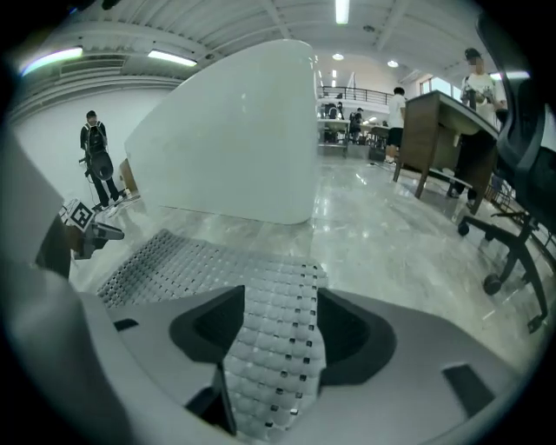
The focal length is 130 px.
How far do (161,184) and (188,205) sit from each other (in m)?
0.288

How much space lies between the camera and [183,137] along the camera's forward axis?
0.415m

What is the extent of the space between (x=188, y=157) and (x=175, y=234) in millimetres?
336

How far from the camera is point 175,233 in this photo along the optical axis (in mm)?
480

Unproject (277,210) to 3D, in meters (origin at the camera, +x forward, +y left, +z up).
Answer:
(0.467, 0.008, 0.045)

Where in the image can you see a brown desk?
(443, 131)

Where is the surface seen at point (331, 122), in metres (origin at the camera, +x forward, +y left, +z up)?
(2.320, -1.121, 2.197)

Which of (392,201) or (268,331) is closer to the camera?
(268,331)

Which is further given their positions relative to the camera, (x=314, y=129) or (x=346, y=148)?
(x=346, y=148)

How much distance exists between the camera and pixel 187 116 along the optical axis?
0.355 metres

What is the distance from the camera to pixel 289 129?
311 millimetres

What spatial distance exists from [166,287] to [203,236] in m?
0.226

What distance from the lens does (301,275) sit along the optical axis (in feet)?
0.974

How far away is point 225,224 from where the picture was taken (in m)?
0.514

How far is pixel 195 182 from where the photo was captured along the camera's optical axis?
0.533 metres

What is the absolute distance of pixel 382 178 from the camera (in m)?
1.085

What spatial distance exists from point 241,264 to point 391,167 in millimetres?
2773
